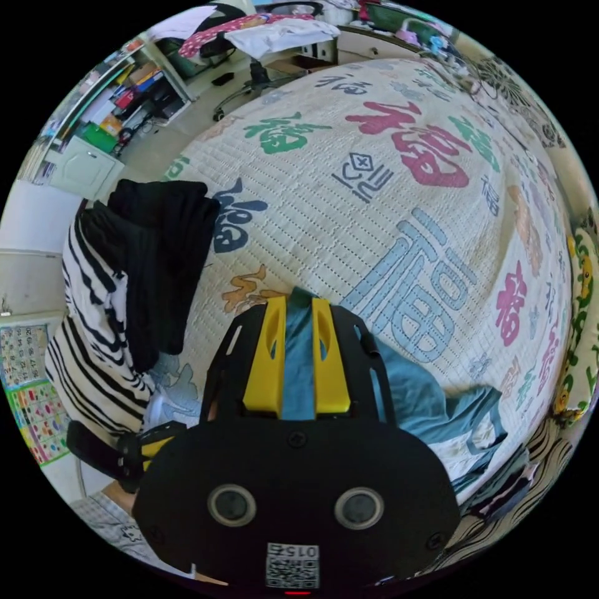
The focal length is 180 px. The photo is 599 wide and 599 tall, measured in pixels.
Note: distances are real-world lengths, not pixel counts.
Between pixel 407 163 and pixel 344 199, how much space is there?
0.108m

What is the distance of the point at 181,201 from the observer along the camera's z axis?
128mm

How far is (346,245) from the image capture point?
157 millimetres

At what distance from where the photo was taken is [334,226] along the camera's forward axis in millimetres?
157

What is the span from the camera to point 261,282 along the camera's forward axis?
0.164 meters

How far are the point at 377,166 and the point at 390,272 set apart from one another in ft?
0.403

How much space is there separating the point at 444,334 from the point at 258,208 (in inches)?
9.47

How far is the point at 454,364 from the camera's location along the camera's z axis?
154mm

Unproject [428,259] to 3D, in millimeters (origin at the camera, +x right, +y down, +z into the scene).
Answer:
(131, -47, 152)

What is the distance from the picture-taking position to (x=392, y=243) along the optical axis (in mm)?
154

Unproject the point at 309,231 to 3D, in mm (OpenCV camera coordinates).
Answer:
(7, -69, 159)

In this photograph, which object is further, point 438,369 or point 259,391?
point 438,369

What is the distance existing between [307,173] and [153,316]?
212mm

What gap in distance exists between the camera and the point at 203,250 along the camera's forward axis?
161 mm

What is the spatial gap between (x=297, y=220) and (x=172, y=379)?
0.245m

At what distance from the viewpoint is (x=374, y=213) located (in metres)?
0.153

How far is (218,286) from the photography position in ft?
0.551

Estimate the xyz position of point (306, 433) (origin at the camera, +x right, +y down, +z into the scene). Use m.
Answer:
(0.001, 0.040, 0.046)

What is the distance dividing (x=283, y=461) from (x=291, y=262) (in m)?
0.149

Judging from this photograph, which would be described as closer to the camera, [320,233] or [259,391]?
[259,391]

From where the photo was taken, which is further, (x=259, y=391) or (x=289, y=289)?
(x=289, y=289)
